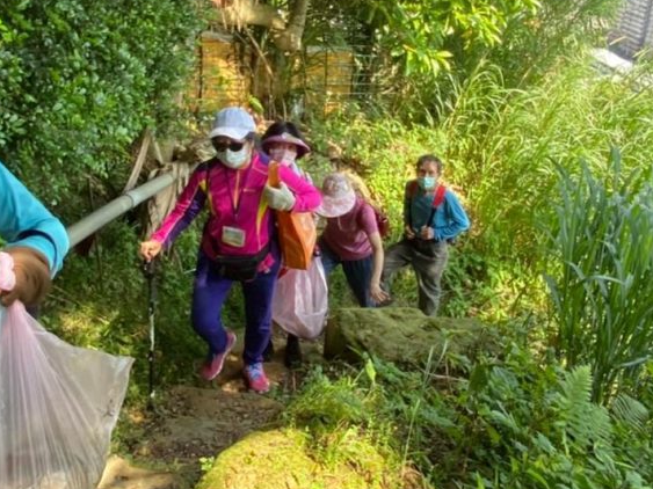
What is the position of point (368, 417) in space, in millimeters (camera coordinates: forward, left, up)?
(2166, -120, -521)

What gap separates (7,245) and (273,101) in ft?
15.8

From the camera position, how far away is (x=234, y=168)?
303cm

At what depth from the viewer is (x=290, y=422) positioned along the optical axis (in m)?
2.24

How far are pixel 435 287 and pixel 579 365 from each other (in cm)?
169

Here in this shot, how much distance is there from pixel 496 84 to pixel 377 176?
177cm

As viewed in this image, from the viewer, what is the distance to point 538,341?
3400 mm

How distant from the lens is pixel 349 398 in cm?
221

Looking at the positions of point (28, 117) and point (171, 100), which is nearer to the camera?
point (28, 117)

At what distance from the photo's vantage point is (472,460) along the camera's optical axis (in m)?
2.22

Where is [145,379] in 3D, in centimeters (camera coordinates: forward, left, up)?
(347, 92, -67)

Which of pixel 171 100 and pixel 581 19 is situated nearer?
pixel 171 100

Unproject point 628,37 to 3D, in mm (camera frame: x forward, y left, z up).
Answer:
(8193, -3571, 2488)

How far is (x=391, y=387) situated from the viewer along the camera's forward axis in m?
2.56

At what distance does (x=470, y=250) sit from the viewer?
211 inches

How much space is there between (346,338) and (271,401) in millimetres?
490

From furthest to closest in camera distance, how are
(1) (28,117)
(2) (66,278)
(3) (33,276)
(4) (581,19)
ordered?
1. (4) (581,19)
2. (2) (66,278)
3. (1) (28,117)
4. (3) (33,276)

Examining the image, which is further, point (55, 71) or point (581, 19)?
point (581, 19)

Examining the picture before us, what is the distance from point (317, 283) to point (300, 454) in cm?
170

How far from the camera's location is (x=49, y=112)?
2.72 metres

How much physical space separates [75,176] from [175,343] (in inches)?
41.8

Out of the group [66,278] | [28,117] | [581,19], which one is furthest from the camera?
[581,19]

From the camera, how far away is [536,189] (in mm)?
5235
